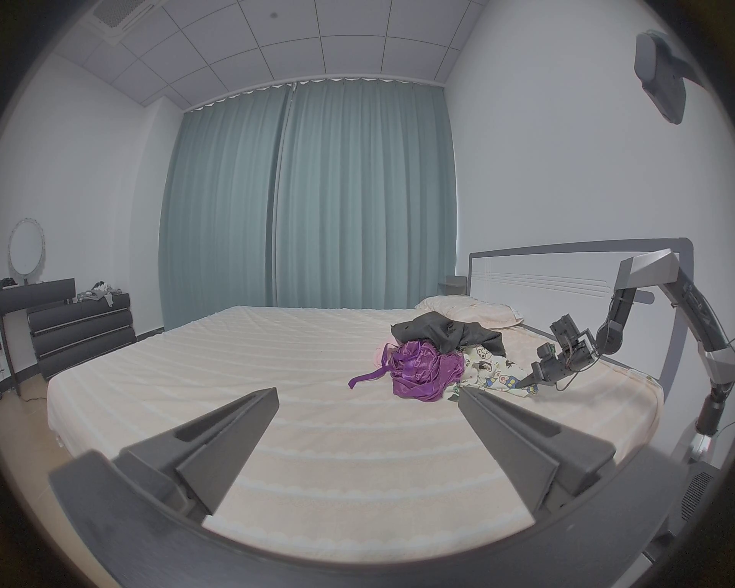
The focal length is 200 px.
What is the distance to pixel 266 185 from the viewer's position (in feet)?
5.373

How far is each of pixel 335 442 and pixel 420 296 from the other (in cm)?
173.0

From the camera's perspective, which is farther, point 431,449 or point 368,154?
point 368,154

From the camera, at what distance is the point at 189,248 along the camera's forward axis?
1.657 metres

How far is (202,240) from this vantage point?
1.658 metres

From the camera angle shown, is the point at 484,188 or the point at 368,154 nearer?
the point at 484,188

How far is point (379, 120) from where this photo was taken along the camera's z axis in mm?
1609

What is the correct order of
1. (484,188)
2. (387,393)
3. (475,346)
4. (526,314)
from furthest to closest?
(484,188) → (526,314) → (475,346) → (387,393)

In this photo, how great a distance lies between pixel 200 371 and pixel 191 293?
6.043 feet

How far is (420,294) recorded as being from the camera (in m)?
1.918

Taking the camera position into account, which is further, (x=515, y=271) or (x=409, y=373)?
(x=515, y=271)

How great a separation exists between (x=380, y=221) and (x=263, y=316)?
1249 millimetres

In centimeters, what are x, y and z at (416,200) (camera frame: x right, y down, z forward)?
(46.9, -88.4, 174.9)

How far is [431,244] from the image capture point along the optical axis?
184.5cm

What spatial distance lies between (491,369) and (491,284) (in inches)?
38.30

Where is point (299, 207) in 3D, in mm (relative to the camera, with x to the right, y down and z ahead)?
(-615, -790, 1686)

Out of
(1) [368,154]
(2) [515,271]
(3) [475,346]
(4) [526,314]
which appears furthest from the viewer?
(1) [368,154]

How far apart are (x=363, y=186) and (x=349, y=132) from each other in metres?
0.620

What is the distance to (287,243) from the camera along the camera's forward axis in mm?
1719

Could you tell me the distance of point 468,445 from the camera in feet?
0.938

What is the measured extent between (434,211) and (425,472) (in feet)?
6.467

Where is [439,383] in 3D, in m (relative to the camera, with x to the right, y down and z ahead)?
(0.180, 0.223, 0.448)

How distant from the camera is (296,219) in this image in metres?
1.698
